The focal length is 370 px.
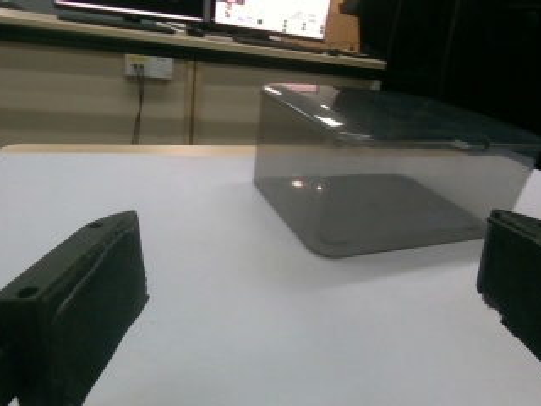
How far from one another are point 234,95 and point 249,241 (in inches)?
54.68

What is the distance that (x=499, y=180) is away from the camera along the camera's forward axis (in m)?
0.319

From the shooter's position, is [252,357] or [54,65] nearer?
[252,357]

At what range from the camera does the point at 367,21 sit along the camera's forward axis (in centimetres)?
206.1

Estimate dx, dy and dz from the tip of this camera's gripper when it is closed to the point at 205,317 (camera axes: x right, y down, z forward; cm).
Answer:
(-4.9, 6.0, 10.4)

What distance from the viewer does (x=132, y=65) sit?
4.360 feet

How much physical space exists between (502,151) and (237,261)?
0.235 meters

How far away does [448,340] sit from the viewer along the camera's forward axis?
0.226 metres

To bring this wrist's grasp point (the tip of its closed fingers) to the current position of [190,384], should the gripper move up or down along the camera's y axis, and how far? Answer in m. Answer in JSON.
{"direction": "down", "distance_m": 0.080}

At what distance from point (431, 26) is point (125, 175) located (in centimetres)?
139.9

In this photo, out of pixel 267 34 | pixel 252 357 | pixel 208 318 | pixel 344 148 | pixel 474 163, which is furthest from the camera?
pixel 267 34

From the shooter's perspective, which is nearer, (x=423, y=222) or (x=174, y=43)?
(x=423, y=222)

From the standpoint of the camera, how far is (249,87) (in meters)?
1.594

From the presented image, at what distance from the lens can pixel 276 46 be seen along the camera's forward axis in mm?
1664

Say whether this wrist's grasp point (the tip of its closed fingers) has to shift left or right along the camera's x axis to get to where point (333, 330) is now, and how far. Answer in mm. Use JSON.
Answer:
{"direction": "right", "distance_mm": 28}

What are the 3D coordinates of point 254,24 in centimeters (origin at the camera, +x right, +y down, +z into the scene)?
(-7.7, -85.9, 176.4)

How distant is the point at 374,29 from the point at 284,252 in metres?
2.081

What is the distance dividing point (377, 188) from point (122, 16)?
5.558 feet

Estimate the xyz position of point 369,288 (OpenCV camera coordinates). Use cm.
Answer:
(7.1, 6.1, 26.2)

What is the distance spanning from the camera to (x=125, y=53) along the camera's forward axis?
4.258 ft

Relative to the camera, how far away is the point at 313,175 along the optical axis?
280 mm

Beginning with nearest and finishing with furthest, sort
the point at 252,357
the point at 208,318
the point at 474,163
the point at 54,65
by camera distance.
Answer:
the point at 252,357 → the point at 208,318 → the point at 474,163 → the point at 54,65

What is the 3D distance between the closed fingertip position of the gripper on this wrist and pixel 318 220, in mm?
168

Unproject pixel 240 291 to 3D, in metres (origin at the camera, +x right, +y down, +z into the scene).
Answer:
(-0.019, 0.058, 0.242)

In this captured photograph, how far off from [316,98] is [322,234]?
5.03 inches

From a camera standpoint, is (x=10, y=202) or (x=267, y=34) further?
(x=267, y=34)

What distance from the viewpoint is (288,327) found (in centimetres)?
21.9
